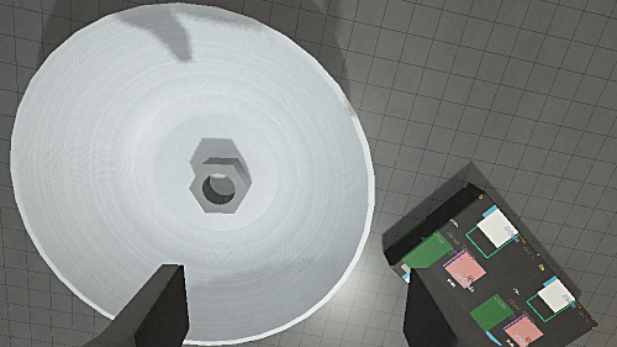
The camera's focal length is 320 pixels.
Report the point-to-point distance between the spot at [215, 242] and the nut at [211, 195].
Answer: 0.039 m
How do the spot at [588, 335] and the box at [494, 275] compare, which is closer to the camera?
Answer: the box at [494, 275]
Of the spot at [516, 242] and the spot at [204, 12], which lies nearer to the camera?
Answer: the spot at [204, 12]
